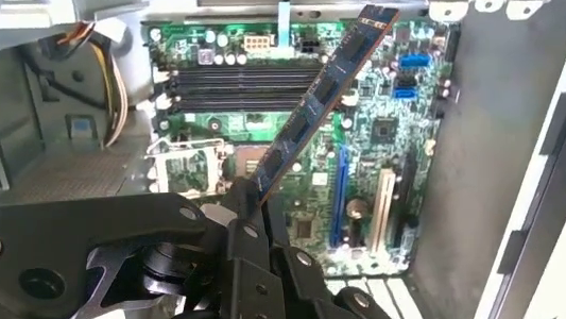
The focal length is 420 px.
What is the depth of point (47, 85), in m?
0.355
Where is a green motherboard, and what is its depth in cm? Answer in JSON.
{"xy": [372, 134], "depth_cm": 36.6}
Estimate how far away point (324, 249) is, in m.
0.426
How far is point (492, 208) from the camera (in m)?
0.294
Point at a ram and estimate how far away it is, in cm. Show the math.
Pixel: (319, 102)
Opposite edges: (255, 186), (385, 7)
Apparent size = sqrt((385 - 255)**2 + (186 - 7)**2) = 221 px
Real size ~ 7.3 cm
Distance = focal length * real size / apparent size = 420 * 7.3 / 221 = 13.9 cm
